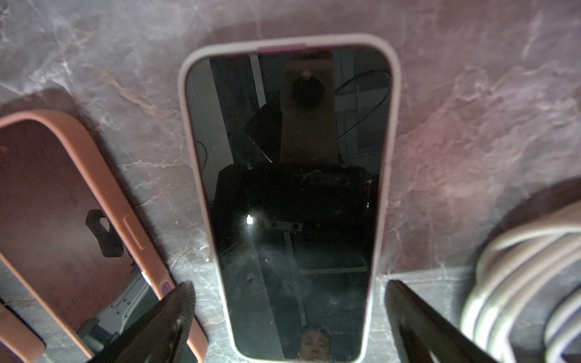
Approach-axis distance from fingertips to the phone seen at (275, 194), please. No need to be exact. Approximately 1 cm.
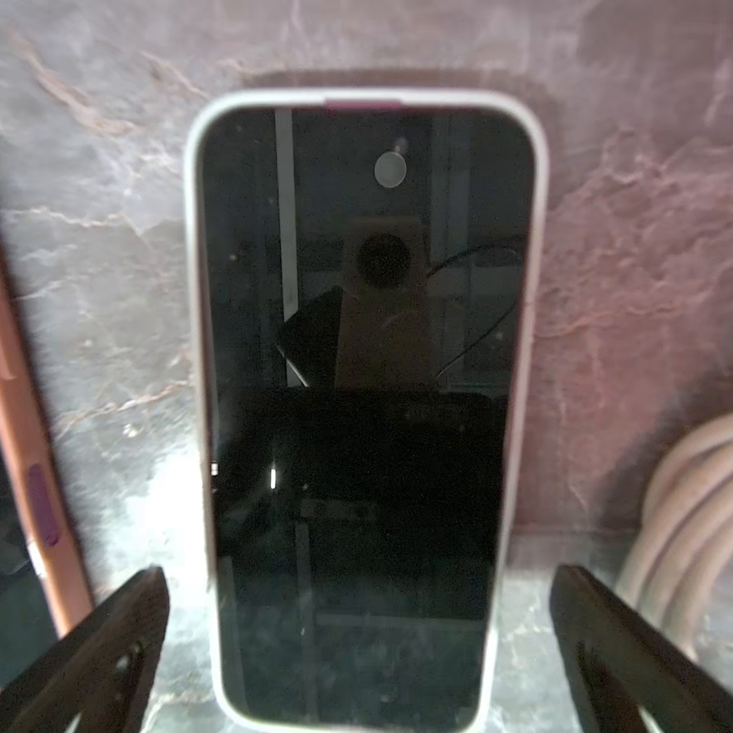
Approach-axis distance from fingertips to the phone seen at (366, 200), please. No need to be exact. Approximately 3 cm.
